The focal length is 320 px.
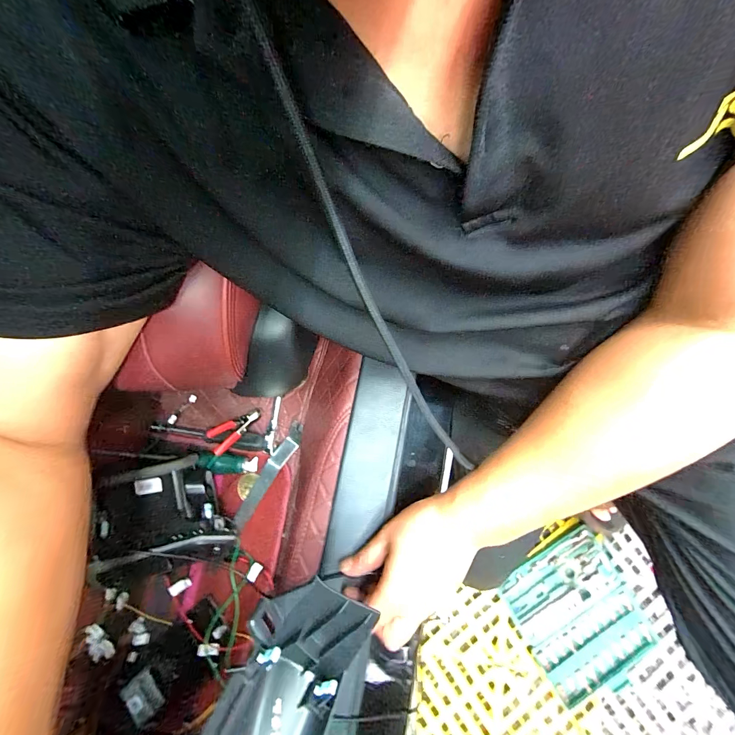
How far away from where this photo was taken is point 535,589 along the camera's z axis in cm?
66.3

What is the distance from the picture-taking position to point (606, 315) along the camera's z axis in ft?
0.718

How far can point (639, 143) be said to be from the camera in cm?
12.9

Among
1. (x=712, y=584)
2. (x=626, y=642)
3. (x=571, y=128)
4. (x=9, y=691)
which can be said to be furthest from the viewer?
(x=626, y=642)

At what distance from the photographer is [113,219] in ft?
0.555

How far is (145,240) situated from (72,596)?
0.228 m

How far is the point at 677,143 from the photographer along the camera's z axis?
127mm

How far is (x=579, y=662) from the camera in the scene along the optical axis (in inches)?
24.99

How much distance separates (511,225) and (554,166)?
0.033 m

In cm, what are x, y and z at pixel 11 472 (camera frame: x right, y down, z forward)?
(-21.0, 6.2, 18.7)

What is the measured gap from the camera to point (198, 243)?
0.188m

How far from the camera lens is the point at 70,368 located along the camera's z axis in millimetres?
197

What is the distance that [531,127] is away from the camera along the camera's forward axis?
5.16 inches

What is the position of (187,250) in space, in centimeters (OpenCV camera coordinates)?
(-10.8, -7.0, 19.0)

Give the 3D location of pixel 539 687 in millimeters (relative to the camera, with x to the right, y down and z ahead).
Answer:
(345, 641, 636)

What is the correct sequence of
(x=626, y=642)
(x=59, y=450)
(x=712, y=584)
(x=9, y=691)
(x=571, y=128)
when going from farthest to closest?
(x=626, y=642)
(x=712, y=584)
(x=59, y=450)
(x=9, y=691)
(x=571, y=128)

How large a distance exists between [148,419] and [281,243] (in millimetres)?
402

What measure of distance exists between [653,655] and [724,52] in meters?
1.009

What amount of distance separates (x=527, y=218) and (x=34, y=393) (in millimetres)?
303

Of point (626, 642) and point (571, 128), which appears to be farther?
point (626, 642)

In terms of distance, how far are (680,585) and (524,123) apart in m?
0.500

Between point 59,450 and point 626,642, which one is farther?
point 626,642

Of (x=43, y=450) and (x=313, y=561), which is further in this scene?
(x=313, y=561)
